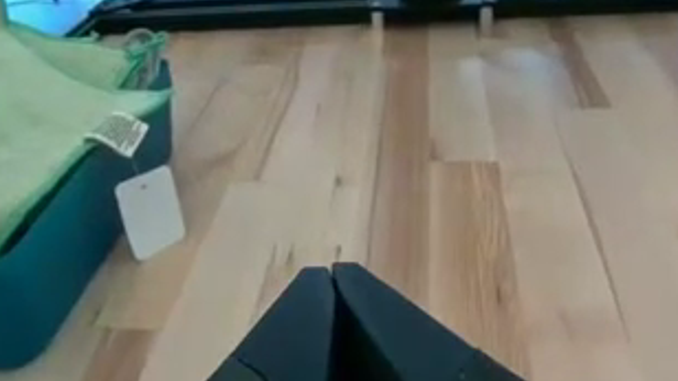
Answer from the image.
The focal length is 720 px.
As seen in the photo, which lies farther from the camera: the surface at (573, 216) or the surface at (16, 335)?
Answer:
the surface at (573, 216)
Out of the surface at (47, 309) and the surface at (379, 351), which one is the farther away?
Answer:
the surface at (47, 309)
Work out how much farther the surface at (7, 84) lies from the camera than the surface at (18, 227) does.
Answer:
9.6 cm
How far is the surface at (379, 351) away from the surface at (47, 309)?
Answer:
30.6 cm
